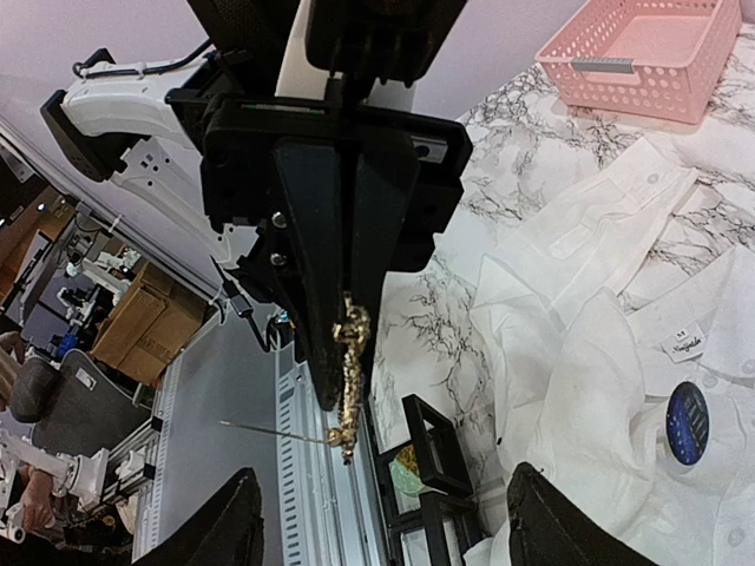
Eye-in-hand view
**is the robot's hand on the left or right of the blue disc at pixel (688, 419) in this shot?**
left

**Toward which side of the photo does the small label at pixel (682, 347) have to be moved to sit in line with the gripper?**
left

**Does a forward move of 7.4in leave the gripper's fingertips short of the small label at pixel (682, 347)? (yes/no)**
No

